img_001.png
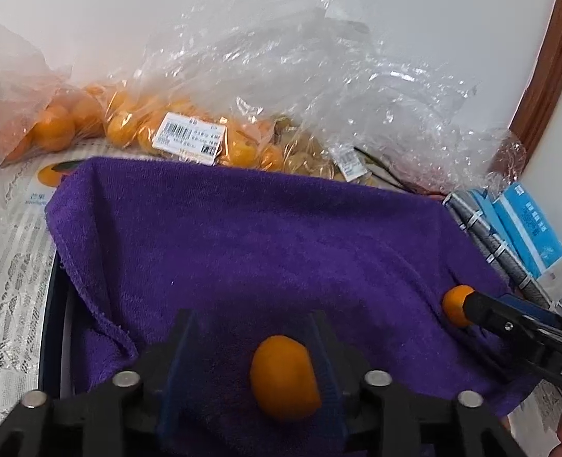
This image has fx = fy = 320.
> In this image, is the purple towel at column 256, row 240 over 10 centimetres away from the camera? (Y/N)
Y.
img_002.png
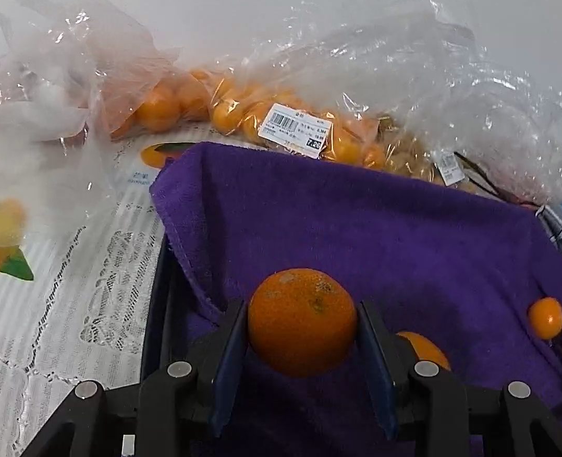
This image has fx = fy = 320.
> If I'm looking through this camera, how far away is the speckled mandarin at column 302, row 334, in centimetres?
9.7 centimetres.
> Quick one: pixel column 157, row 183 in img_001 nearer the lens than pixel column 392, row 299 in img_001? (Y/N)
Y.
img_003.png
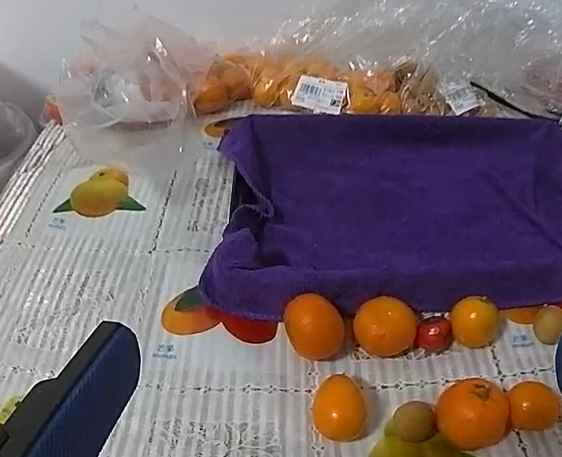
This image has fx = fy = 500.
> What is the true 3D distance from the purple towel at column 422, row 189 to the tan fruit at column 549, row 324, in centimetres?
18.1 centimetres.
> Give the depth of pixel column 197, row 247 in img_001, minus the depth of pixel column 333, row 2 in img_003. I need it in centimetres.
-36.5 centimetres.
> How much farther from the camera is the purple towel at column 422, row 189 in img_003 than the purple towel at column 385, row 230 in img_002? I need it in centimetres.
21.2 centimetres.
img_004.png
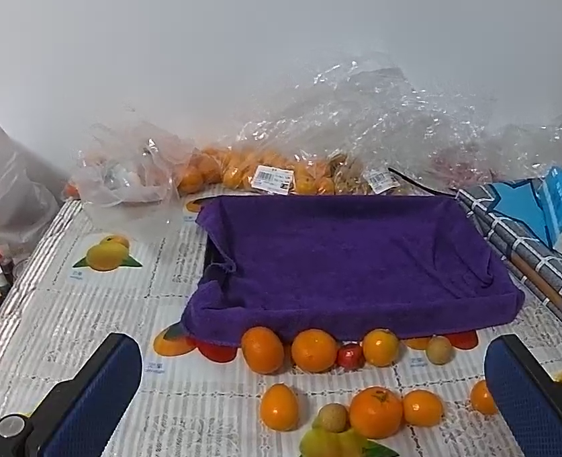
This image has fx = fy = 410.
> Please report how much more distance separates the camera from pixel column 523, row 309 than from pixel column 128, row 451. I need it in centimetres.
13.6 centimetres.
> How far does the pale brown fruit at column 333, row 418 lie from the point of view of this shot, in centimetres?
30.6 centimetres.
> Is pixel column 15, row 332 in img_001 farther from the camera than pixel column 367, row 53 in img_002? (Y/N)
N.
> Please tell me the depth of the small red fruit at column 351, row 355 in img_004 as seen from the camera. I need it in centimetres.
35.5 centimetres.
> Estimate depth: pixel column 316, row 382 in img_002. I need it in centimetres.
13.6 centimetres.
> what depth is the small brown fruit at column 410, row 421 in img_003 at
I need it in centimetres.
27.1 centimetres.
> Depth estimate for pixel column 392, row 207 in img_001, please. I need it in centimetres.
28.7 centimetres.
